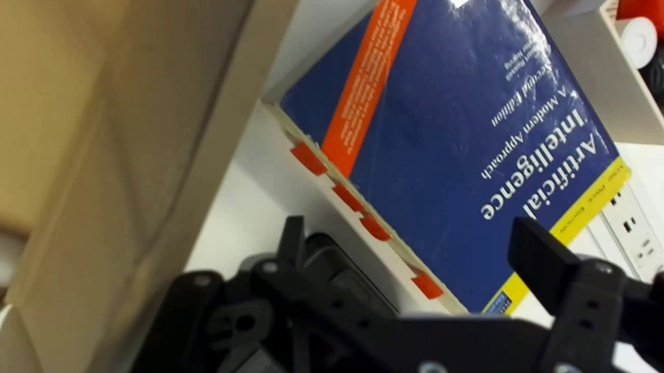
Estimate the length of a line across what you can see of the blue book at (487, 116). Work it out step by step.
Physical span ≈ 18.6 cm
Edge pixels: (376, 221), (558, 51)
Span in pixels = √((558 − 376)² + (221 − 51)²) = 249 px
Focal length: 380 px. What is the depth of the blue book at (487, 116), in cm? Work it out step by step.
Distance = focal length × physical span ÷ span in pixels = 380 × 18.6 ÷ 249 = 28.4 cm
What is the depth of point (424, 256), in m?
0.277
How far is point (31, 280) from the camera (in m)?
0.208
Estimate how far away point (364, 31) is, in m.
0.233
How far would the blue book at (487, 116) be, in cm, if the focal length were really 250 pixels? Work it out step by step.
Distance = focal length × physical span ÷ span in pixels = 250 × 18.6 ÷ 249 = 18.7 cm
